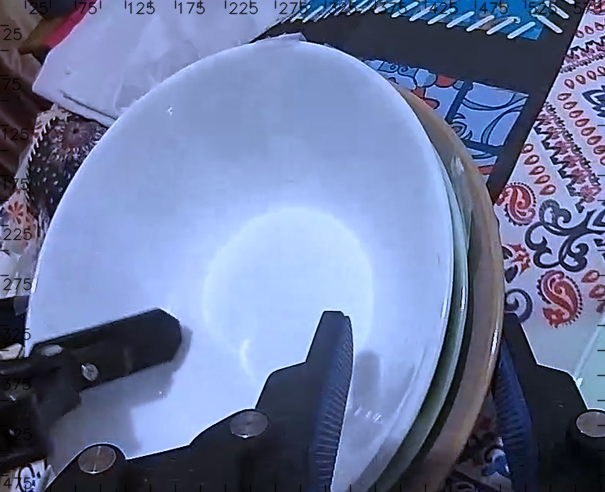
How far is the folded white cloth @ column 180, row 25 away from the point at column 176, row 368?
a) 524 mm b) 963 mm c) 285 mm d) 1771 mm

a) 524 mm

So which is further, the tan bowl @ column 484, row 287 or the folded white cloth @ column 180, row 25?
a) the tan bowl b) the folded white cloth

b) the folded white cloth

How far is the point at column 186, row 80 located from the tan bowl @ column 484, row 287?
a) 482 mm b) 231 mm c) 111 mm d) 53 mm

c) 111 mm

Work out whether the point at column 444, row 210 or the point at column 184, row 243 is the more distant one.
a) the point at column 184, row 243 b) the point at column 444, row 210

a) the point at column 184, row 243

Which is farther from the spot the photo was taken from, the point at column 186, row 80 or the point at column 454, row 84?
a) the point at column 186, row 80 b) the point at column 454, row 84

b) the point at column 454, row 84

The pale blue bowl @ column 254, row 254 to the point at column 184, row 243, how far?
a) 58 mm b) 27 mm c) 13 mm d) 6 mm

b) 27 mm

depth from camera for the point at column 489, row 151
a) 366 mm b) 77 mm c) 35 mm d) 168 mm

d) 168 mm

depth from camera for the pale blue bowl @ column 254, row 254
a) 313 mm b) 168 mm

b) 168 mm

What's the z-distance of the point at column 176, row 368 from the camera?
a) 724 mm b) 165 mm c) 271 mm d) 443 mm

b) 165 mm

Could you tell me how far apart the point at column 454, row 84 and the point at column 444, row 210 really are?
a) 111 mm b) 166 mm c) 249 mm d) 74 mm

a) 111 mm

